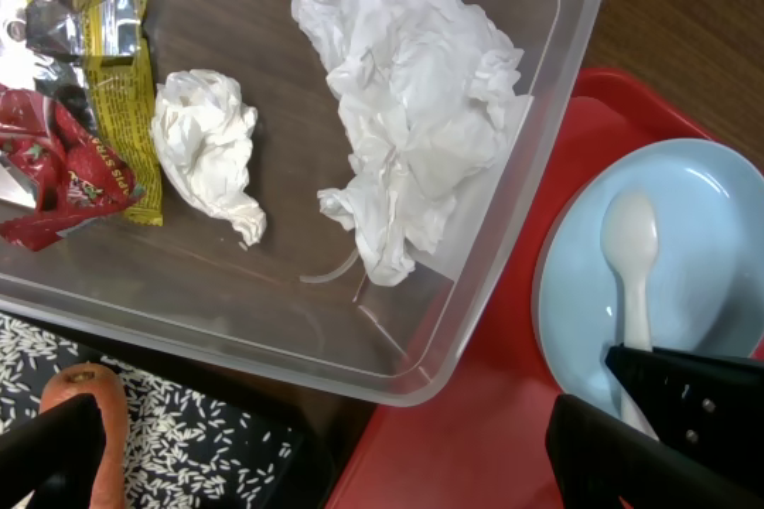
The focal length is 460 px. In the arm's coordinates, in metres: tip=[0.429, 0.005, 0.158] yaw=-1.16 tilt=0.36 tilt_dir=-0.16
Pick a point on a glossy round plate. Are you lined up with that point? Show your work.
Glossy round plate: pixel (713, 291)
Where the gripper would land: (268, 270)
Offset right in the picture: about 0.310 m
Offset up in the picture: about -0.025 m
Picture right, in the arm's axes = (cos(yaw), sin(yaw)) = (cos(-1.16), sin(-1.16)) = (0.399, -0.917)
Picture up, in the arm's axes = (-sin(yaw), cos(yaw)) = (0.917, 0.399)
Move = offset right * picture right + offset up * picture up = 0.310 * (0.399, -0.917) + (-0.025) * (0.917, 0.399) = (0.101, -0.294) m
Goal = tip + move = (0.429, 0.005) + (0.101, -0.294) = (0.530, -0.289) m
Distance to move = sqrt(0.101^2 + (-0.294)^2) = 0.311 m
Lined up (within 0.02 m)? 0.311 >= 0.02, so no
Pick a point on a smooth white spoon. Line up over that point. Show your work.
Smooth white spoon: pixel (628, 226)
Where the gripper would land: (268, 270)
Offset right in the picture: about 0.227 m
Offset up in the picture: about 0.023 m
Picture right, in the arm's axes = (cos(yaw), sin(yaw)) = (cos(-1.16), sin(-1.16)) = (0.399, -0.917)
Picture up, in the arm's axes = (-sin(yaw), cos(yaw)) = (0.917, 0.399)
Move = offset right * picture right + offset up * picture up = 0.227 * (0.399, -0.917) + 0.023 * (0.917, 0.399) = (0.112, -0.199) m
Goal = tip + move = (0.429, 0.005) + (0.112, -0.199) = (0.541, -0.194) m
Distance to move = sqrt(0.112^2 + (-0.199)^2) = 0.228 m
Lined up before moving (within 0.02 m)? 0.228 >= 0.02, so no
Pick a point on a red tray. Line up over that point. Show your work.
Red tray: pixel (449, 453)
Where the gripper would land: (268, 270)
Offset right in the picture: about 0.117 m
Offset up in the picture: about -0.127 m
Picture right, in the arm's axes = (cos(yaw), sin(yaw)) = (cos(-1.16), sin(-1.16)) = (0.399, -0.917)
Picture up, in the arm's axes = (-sin(yaw), cos(yaw)) = (0.917, 0.399)
Move = offset right * picture right + offset up * picture up = 0.117 * (0.399, -0.917) + (-0.127) * (0.917, 0.399) = (-0.070, -0.158) m
Goal = tip + move = (0.429, 0.005) + (-0.070, -0.158) = (0.359, -0.153) m
Distance to move = sqrt((-0.070)^2 + (-0.158)^2) = 0.173 m
Lined up before moving (within 0.02 m)? 0.173 >= 0.02, so no
